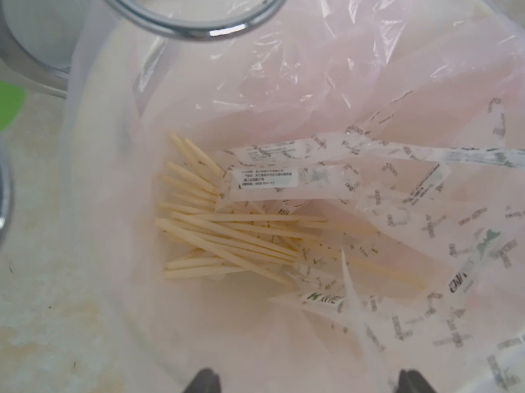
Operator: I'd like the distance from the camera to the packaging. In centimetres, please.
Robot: It's 19.3 cm away.
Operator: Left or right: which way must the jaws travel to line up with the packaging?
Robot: Looks like right.
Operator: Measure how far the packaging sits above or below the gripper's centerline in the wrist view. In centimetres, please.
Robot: Just 3.6 cm up.
